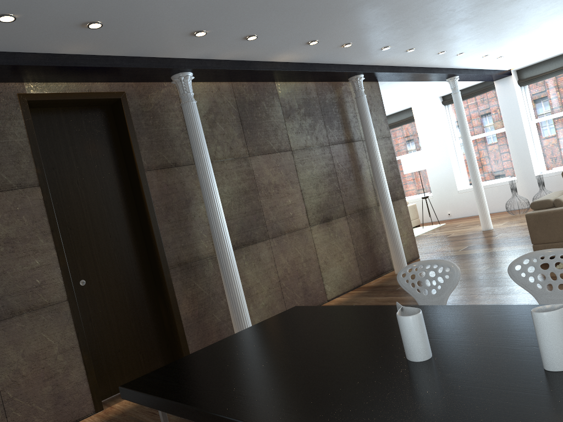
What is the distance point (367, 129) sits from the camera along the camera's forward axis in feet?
22.8

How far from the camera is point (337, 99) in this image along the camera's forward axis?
276 inches

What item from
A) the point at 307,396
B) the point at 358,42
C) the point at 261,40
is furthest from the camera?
the point at 358,42

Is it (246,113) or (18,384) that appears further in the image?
(246,113)

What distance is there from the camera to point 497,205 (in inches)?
440

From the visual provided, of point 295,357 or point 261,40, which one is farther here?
point 261,40

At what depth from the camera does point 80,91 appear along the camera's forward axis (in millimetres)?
4505

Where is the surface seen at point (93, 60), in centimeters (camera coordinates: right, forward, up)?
(-161, 418, 129)

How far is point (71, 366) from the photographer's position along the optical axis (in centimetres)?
410

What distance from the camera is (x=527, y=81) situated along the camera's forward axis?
411 inches

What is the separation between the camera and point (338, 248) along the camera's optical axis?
656cm

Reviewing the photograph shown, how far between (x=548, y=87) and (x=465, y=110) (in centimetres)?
184

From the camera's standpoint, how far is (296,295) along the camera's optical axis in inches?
233

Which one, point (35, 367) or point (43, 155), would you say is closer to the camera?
point (35, 367)

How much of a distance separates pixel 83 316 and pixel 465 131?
730 centimetres

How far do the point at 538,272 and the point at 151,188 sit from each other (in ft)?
11.7

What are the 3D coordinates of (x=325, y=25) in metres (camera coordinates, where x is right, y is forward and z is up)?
(0.43, 4.82, 1.84)

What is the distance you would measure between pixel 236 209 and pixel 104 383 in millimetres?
2202

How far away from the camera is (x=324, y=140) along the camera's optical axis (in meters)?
6.69

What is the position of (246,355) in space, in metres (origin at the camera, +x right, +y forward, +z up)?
(-0.16, 2.28, -0.68)

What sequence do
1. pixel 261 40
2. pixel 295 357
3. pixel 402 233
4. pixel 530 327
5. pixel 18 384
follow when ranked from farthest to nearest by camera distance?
pixel 402 233 → pixel 261 40 → pixel 18 384 → pixel 295 357 → pixel 530 327

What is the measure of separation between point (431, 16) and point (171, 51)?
2865 millimetres

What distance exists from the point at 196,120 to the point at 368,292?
122 inches
